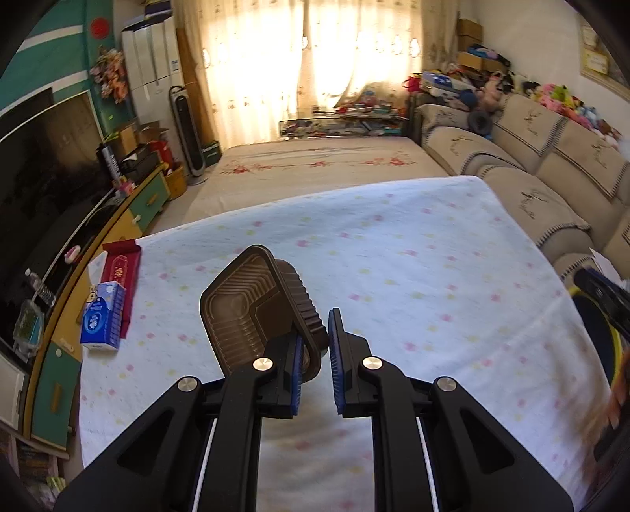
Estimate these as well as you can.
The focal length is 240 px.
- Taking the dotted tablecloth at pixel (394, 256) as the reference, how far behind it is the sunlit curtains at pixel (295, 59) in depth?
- 1545mm.
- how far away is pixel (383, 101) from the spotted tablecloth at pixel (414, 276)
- 2551mm.
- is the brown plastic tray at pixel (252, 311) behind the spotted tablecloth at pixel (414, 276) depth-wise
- Nope.
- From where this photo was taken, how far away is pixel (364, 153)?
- 1713mm.
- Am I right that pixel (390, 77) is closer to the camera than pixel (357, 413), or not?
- Nope.
